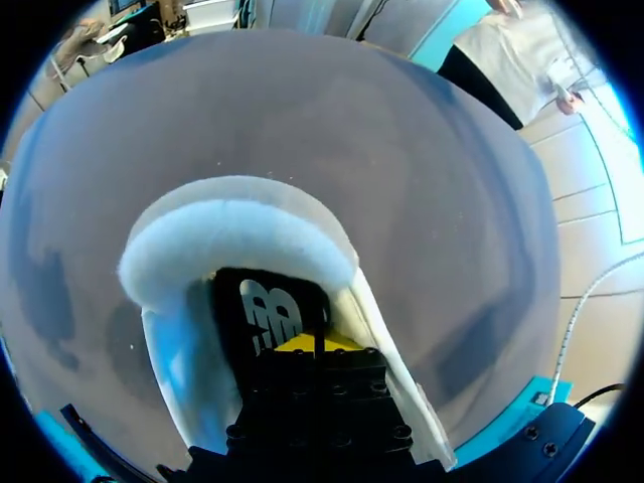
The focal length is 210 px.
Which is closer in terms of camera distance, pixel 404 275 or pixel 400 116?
pixel 404 275

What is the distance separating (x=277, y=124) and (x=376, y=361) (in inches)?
7.11

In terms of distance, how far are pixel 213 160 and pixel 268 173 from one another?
0.150 feet

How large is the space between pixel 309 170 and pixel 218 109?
0.344 ft

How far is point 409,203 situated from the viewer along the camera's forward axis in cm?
17.6

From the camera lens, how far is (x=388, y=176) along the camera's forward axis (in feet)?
0.57

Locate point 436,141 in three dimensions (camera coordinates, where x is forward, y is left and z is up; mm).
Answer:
(201, -137, 124)

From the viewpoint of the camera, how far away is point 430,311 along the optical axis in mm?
168

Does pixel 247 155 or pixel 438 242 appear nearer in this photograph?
pixel 247 155

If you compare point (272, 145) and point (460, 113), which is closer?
point (272, 145)

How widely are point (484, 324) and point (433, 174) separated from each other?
187 millimetres

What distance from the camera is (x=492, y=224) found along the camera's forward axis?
211mm

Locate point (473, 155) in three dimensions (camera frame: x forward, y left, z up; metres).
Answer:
(0.221, -0.215, 0.128)

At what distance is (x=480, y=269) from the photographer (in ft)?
0.63

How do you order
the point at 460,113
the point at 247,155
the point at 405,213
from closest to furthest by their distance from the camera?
1. the point at 247,155
2. the point at 405,213
3. the point at 460,113

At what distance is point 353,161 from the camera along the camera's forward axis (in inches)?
6.61

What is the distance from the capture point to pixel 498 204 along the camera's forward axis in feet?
0.73

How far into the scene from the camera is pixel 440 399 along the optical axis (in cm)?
16.2

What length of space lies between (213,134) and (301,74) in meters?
0.12

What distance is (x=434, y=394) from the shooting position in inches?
6.31

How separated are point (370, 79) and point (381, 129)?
85 mm

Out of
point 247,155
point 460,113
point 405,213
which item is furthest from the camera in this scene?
point 460,113

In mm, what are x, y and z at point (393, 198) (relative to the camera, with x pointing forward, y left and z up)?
(172, -64, 41)
